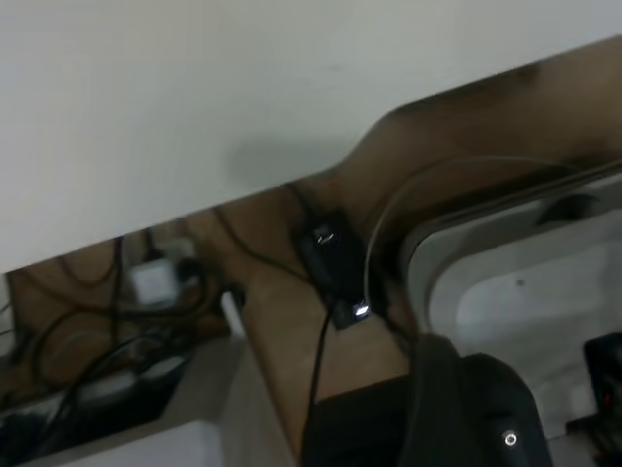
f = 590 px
the spot at (150,134) depth:
34.9 cm
the spot at (512,62) depth:
34.7 cm
the spot at (351,106) observed depth:
34.9 cm
